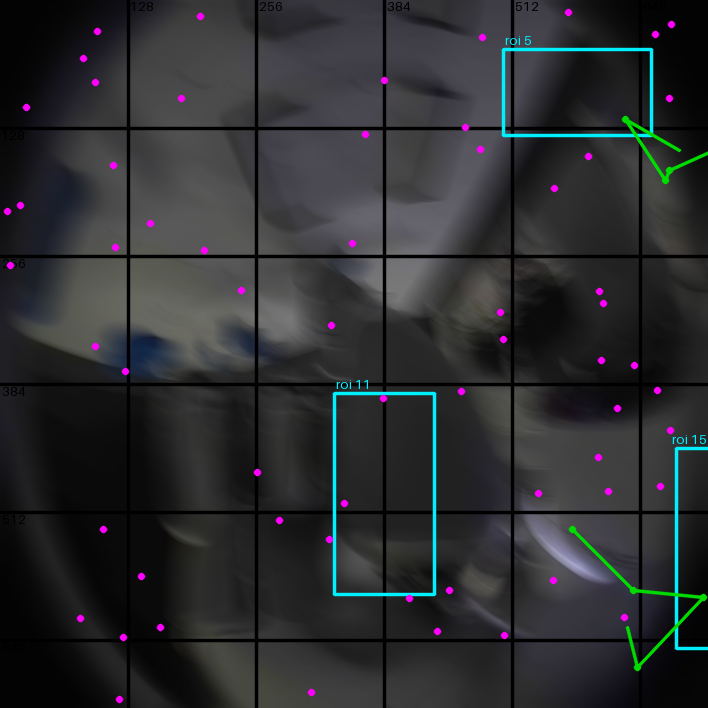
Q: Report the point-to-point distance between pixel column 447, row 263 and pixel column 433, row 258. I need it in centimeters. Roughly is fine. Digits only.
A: 3
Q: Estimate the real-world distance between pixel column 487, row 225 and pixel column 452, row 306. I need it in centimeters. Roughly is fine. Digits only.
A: 158
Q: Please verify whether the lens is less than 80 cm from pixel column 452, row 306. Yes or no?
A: no
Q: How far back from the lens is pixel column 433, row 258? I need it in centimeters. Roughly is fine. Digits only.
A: 16
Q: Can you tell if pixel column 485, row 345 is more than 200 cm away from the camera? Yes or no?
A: no
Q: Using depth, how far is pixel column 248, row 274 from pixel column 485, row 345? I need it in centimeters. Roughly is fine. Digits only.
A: 175
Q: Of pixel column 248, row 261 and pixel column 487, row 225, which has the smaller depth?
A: pixel column 248, row 261
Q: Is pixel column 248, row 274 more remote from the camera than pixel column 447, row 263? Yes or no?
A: no
